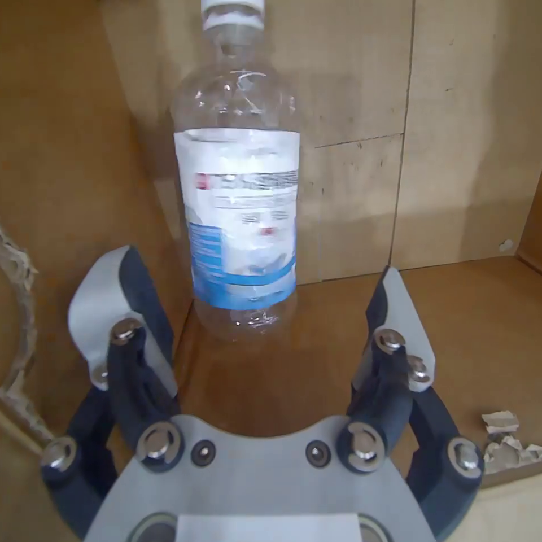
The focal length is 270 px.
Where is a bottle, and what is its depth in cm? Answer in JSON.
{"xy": [234, 110], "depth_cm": 12.5}
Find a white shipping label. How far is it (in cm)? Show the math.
Position in the image: (239, 176)
Endpoints: (237, 128), (237, 309)
Size in pixels = 309 - 128 = 181 px
True size ≈ 9.5 cm
Distance from the camera = focal length · true size / size in pixels = 270 · 9.5 / 181 = 14.2 cm
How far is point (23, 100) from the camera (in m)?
0.089
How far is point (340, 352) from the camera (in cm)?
16.8
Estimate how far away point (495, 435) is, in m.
0.115
